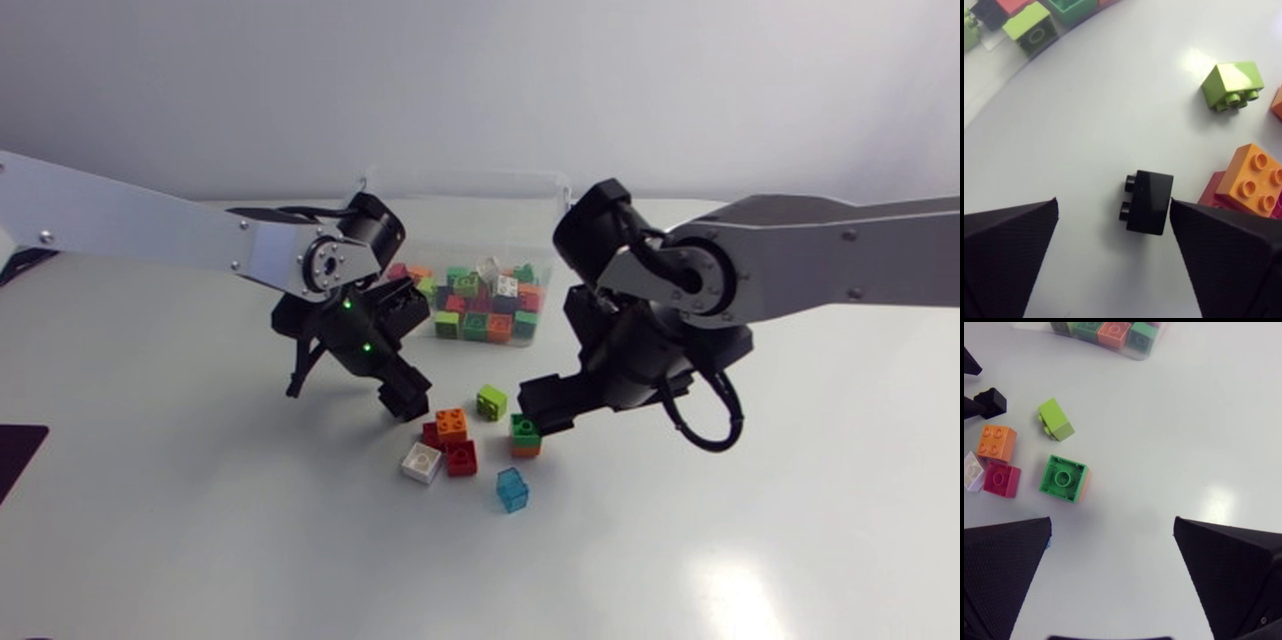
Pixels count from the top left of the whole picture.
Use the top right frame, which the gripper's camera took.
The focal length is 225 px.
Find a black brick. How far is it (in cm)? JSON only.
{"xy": [1146, 200], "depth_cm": 10.3}
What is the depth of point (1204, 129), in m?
0.144
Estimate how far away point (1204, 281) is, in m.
0.065
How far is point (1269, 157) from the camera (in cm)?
10.1
